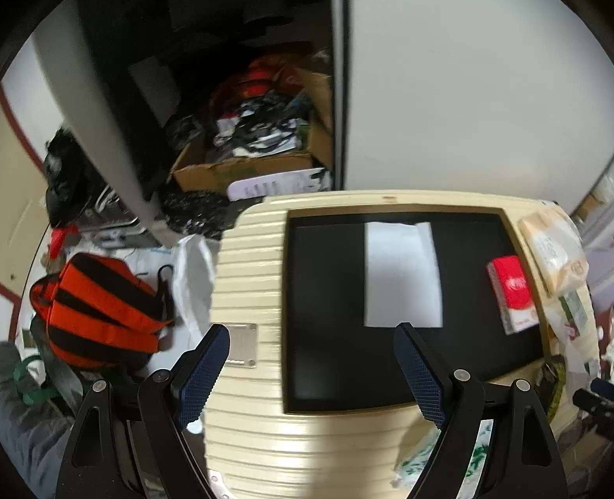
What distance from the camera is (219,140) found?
0.610 meters

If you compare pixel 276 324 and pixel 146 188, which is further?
pixel 146 188

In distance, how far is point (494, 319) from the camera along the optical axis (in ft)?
0.703

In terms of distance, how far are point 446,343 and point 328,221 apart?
20.0cm

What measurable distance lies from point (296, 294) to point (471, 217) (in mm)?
262

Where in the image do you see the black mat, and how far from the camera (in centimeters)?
(328, 308), 24.7 centimeters

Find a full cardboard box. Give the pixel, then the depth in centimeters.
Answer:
(250, 152), 47.7 centimeters

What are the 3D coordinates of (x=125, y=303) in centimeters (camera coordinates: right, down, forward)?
(-35.7, 10.1, 36.3)

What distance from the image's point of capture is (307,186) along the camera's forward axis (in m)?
0.514

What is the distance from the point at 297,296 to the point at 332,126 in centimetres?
30.5

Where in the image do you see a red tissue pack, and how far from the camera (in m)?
[513, 292], 0.206 m

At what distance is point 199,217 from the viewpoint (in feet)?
1.780

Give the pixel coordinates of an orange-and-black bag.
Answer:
(98, 304)

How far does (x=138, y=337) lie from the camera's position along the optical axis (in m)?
0.394

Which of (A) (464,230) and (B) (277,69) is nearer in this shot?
(A) (464,230)

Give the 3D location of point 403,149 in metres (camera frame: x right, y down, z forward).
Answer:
(0.152, -0.161, 0.337)

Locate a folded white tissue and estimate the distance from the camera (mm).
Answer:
[403,272], 258 mm

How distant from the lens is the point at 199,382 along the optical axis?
0.072 meters

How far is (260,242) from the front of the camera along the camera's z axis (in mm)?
311

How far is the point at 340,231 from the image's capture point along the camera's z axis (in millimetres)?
295

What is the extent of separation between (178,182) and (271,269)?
1.359 feet

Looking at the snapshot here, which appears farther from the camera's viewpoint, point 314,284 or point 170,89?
point 170,89
